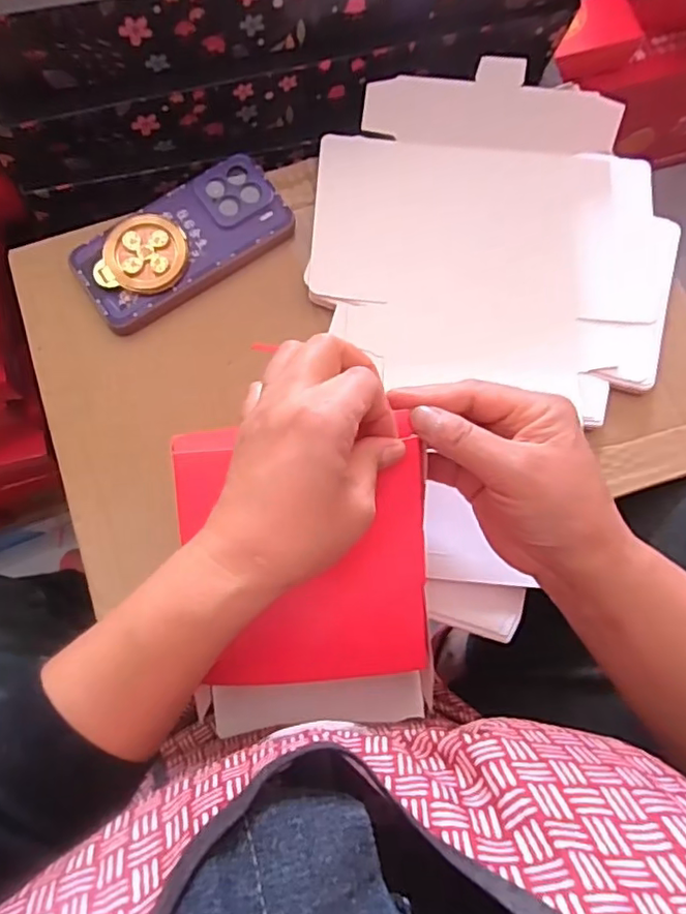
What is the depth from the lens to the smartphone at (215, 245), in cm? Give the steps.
Opposite edges: (92, 302), (276, 190)
Real size parallel to the image plane ≈ 15.1 cm
Size in the image = sqrt((276 - 92)^2 + (302 - 190)^2) = 215 px
Focal length ≈ 580 px
Depth = focal length * real size / size in the image = 580 * 15.1 / 215 = 40.7 cm
